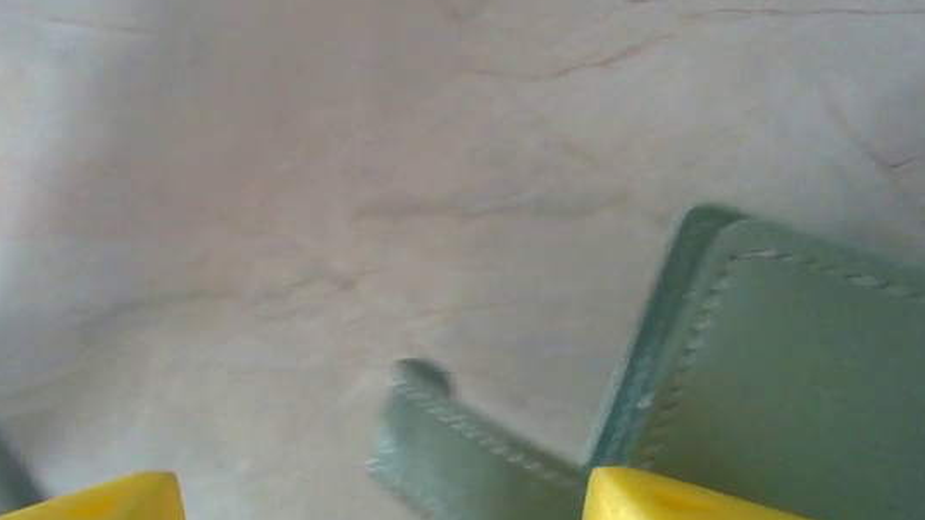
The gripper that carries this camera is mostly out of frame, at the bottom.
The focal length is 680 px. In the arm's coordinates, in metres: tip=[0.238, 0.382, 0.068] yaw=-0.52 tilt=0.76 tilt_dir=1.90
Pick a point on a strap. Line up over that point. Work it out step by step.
Strap: pixel (484, 488)
Going straight down, the gripper lands at: (462, 463)
Gap right in the picture: about 0.004 m
Gap up in the picture: about -0.003 m
Picture right, in the arm's axes = (cos(yaw), sin(yaw)) = (cos(-0.52), sin(-0.52)) = (0.868, -0.497)
Picture up, in the arm's axes = (-sin(yaw), cos(yaw)) = (0.497, 0.868)
Move = gap right * picture right + gap up * picture up = 0.004 * (0.868, -0.497) + (-0.003) * (0.497, 0.868) = (0.002, -0.005) m
New position = tip + move = (0.238, 0.382) + (0.002, -0.005) = (0.240, 0.377) m
Distance to move = sqrt(0.002^2 + (-0.005)^2) = 0.005 m
Lined up already (within 0.02 m)? 0.005 < 0.02, so yes
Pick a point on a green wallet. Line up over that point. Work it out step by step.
Green wallet: pixel (776, 384)
Going straight down, the gripper lands at: (462, 463)
Gap right in the picture: about 0.044 m
Gap up in the picture: about 0.016 m
Picture right, in the arm's axes = (cos(yaw), sin(yaw)) = (cos(-0.52), sin(-0.52)) = (0.868, -0.497)
Picture up, in the arm's axes = (-sin(yaw), cos(yaw)) = (0.497, 0.868)
Move = gap right * picture right + gap up * picture up = 0.044 * (0.868, -0.497) + 0.016 * (0.497, 0.868) = (0.046, -0.008) m
New position = tip + move = (0.238, 0.382) + (0.046, -0.008) = (0.284, 0.374) m
Distance to move = sqrt(0.046^2 + (-0.008)^2) = 0.047 m
Lined up already (within 0.02 m)? 0.047 >= 0.02, so no
